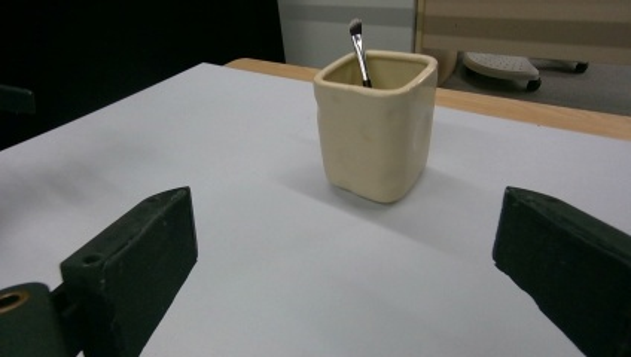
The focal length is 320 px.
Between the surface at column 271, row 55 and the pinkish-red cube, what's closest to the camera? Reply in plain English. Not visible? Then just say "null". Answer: null
